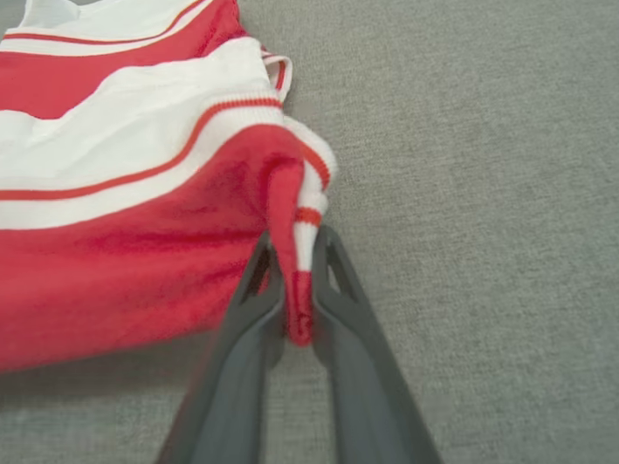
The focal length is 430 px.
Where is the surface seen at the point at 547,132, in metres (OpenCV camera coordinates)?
(0.094, -0.039, 0.172)

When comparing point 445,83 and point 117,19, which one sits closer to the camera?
point 445,83

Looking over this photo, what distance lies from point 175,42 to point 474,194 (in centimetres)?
16.1

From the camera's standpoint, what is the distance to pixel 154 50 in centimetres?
21.0

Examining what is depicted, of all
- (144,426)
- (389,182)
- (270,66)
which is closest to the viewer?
(144,426)

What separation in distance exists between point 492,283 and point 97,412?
0.14 metres

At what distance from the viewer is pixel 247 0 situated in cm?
26.5

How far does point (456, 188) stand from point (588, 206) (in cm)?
4.4

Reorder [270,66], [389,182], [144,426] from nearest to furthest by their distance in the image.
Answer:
[144,426] → [389,182] → [270,66]

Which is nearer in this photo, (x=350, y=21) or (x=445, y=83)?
(x=445, y=83)

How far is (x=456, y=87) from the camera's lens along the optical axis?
0.19 metres

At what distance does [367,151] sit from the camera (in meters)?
0.18

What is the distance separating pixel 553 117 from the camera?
6.93 inches

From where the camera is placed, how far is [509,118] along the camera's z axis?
0.18 metres

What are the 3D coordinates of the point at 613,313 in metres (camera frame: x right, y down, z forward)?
(0.092, 0.025, 0.136)

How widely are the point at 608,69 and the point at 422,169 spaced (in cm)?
9.9

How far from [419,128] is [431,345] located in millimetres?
90

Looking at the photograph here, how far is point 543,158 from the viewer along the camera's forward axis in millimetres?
166

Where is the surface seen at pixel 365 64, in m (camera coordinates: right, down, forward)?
(0.028, -0.082, 0.208)

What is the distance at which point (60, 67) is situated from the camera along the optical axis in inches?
8.59

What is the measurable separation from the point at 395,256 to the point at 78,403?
11.9cm

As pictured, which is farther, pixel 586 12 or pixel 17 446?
pixel 586 12

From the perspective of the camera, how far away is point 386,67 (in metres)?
0.20
